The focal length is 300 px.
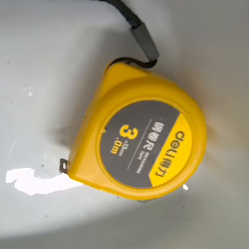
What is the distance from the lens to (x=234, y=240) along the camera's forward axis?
16.1 cm

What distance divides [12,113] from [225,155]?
0.331 feet

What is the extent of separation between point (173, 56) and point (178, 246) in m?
0.101

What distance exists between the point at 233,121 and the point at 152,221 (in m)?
0.082

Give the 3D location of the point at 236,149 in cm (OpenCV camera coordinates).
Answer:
(4.4, 1.0, 14.0)

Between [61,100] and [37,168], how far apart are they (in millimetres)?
39

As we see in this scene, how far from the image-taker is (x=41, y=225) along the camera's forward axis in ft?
0.566

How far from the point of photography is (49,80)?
14.3cm

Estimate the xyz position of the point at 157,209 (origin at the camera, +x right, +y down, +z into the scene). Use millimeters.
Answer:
(17, 46, 186)

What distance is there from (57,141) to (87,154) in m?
0.025

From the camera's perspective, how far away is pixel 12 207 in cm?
16.4

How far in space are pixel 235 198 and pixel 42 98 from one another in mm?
100

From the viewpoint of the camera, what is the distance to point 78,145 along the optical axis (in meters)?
0.142

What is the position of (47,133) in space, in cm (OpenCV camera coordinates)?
(-4.0, 0.4, 15.2)

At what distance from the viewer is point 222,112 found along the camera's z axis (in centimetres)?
13.8

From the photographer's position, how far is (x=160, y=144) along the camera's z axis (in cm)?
14.2

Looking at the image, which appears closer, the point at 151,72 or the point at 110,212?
the point at 151,72

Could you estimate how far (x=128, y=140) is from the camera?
5.47 inches

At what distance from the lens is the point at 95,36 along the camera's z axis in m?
0.140
